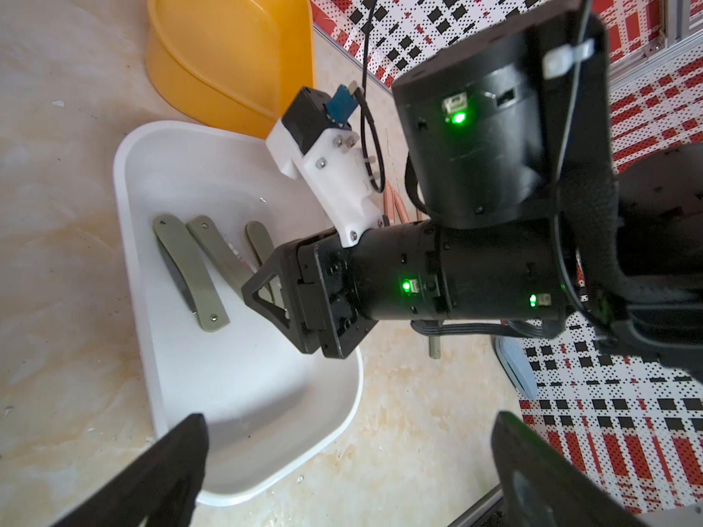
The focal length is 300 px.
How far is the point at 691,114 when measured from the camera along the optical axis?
23.26 inches

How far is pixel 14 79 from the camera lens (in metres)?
0.204

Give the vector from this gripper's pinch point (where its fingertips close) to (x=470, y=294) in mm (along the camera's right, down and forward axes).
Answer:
(59, -35, 49)

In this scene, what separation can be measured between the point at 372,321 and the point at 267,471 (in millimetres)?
118

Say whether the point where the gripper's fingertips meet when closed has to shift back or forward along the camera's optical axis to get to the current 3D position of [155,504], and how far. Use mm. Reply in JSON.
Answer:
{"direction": "back", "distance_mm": 22}

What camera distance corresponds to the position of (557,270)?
0.121 metres

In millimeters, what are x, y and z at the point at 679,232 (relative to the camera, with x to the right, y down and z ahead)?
(120, -10, 109)

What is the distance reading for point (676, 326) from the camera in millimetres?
103

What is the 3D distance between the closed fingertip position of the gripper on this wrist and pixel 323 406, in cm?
19.2

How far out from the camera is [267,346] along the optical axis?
0.284 metres

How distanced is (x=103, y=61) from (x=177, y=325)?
221mm

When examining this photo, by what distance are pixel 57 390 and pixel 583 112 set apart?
29.3 cm

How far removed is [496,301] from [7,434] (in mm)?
270

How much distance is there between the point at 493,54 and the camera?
9.2 cm

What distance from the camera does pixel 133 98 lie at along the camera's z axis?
258mm

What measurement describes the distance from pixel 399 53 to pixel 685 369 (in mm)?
686

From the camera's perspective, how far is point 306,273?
16.7cm

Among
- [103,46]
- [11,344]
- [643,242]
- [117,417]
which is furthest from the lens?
[103,46]

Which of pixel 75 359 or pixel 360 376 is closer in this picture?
pixel 75 359

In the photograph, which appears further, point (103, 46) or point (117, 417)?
point (103, 46)

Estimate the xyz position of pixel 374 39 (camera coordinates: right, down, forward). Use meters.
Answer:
(0.046, -0.423, 0.592)

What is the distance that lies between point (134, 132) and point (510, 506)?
0.846 feet

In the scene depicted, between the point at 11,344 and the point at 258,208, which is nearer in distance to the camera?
the point at 11,344

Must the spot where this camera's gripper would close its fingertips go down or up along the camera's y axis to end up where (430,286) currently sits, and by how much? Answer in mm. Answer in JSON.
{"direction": "up", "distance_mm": 38}

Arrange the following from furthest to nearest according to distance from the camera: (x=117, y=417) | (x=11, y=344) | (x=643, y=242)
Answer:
(x=117, y=417)
(x=11, y=344)
(x=643, y=242)

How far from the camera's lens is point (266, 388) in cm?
27.2

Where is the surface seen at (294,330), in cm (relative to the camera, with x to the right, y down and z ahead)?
(-3.6, 3.9, 18.6)
